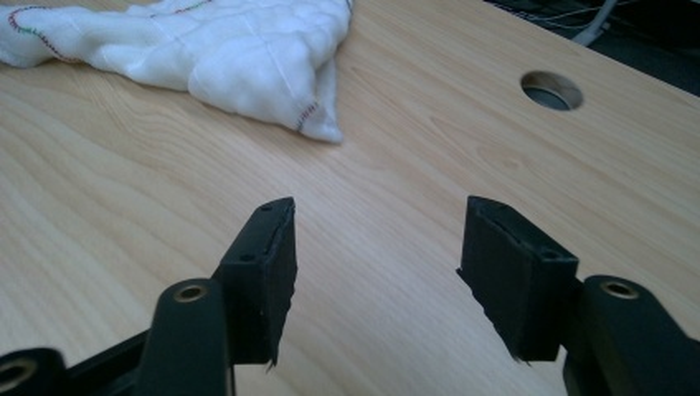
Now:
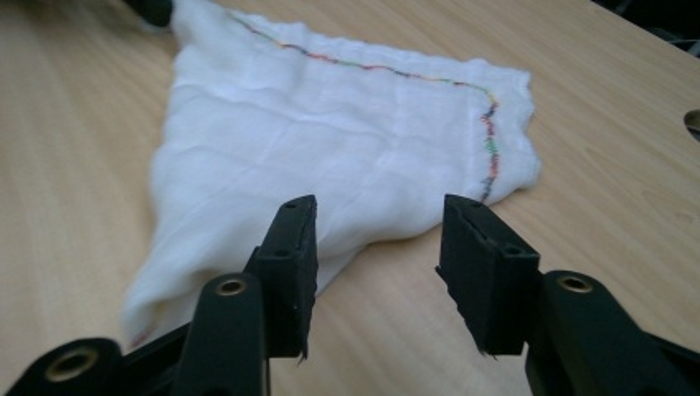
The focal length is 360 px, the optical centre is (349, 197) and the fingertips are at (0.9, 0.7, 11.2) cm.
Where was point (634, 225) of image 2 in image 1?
[467, 178]
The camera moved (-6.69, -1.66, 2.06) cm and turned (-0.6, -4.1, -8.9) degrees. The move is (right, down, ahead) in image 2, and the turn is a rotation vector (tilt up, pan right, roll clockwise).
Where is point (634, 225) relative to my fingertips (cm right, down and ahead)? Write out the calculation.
Same point in image 1: (467, 178)
Lens distortion: small
With the camera's turn undone = (467, 178) rotated by (0.6, 4.1, 8.9) degrees = (498, 195)
Parallax in x = 498 - 634 = -136 px
Pixels from centre = 498 - 349 = 149 px
Depth = (focal length · move right - pixels from centre · move ahead) / parallax = (360 · (-6.69) - 149 · 2.06) / (-136) = (-2408.4 - 306.94) / (-136) = -2715.34 / (-136) = 20.0 cm
Right of the camera ≈ 16.0 cm
Down from the camera ≈ 1.6 cm
From the fingertips = (right, down, depth) - fingertips = (16.0, 1.6, 20.0) - (0.9, 0.7, 11.2) = (15.1, 0.9, 8.8) cm
Is that point where the fingertips would close? no
